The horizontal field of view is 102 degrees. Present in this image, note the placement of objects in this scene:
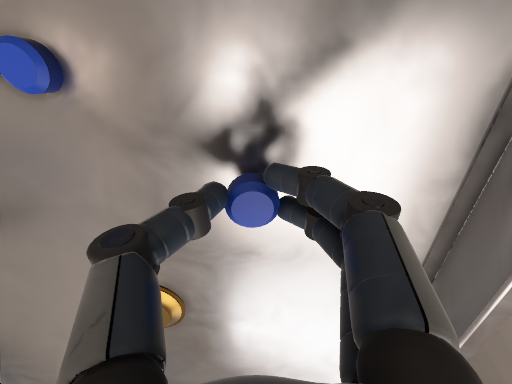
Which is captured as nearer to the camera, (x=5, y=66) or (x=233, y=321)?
(x=5, y=66)

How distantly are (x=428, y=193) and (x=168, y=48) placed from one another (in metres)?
0.214

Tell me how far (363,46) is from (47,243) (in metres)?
0.294

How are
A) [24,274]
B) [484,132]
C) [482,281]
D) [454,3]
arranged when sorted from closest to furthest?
[454,3], [484,132], [482,281], [24,274]

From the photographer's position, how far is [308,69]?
0.410ft

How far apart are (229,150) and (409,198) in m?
0.151

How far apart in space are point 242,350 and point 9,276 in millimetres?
278

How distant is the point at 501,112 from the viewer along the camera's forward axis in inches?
5.62

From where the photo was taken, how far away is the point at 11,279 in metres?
0.212

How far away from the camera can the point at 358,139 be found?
14.6 cm

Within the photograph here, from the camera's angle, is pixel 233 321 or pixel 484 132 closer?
pixel 484 132

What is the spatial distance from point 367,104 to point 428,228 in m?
0.131

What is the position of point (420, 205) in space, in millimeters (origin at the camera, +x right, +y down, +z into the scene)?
(138, 11, 173)

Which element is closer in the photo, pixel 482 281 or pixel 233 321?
pixel 482 281

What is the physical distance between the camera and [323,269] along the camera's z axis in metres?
0.209

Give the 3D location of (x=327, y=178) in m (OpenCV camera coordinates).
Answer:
(0.032, -0.006, 0.094)

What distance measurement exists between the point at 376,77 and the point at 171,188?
0.527 ft

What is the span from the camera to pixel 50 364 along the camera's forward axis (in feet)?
0.982

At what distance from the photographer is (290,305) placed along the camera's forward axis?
0.778 feet

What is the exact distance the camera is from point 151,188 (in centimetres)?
16.3

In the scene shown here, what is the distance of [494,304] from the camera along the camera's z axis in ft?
0.545

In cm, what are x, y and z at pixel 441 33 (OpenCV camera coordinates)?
(10.5, -9.0, 11.7)

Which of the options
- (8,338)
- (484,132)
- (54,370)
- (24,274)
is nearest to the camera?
(484,132)
